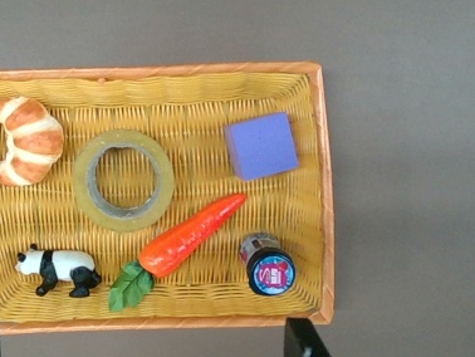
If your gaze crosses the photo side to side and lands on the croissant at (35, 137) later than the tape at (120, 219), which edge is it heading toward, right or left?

left

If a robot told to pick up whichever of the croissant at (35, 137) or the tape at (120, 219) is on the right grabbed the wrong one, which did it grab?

the croissant

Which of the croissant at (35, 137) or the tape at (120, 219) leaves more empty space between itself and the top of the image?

the tape

